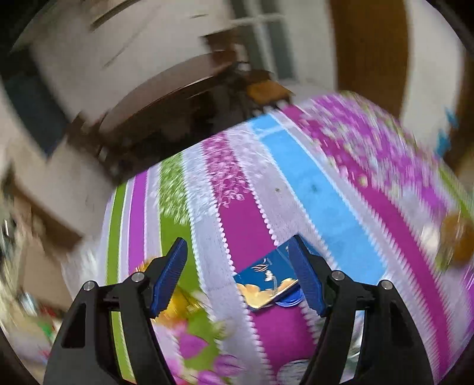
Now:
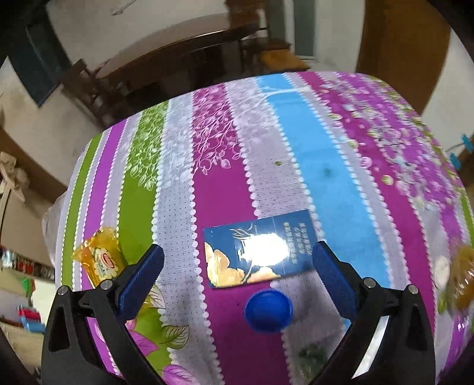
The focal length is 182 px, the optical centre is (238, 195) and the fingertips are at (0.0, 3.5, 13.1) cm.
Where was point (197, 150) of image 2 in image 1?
[216, 190]
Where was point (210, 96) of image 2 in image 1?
[215, 145]
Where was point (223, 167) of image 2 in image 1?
[239, 200]
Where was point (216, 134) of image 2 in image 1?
[228, 176]
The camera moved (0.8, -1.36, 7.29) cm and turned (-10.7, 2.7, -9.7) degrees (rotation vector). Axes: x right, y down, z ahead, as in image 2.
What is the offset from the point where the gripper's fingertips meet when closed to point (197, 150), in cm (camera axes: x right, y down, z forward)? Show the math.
Match in image 1: (216, 190)
Lens distortion: too large to triangulate
Depth ≈ 22.2 cm
Right of the camera ≈ -5.3 cm
Down from the camera ≈ -5.8 cm
Offset = (right, down, depth) − fingertips = (-5.3, -5.8, 22.2) − (0.0, 3.5, 13.1) = (-5.3, -9.3, 9.1) cm
Between the fingers? no
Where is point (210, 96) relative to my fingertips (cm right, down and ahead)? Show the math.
Match in image 1: (215, 145)
Lens distortion: too large to triangulate
Depth ≈ 27.7 cm
Right of the camera ≈ -4.9 cm
Down from the camera ≈ -17.0 cm
Offset = (right, down, depth) − fingertips = (-4.9, -17.0, 27.7) − (0.0, 3.5, 13.1) = (-4.9, -20.5, 14.6) cm
Between the fingers? no
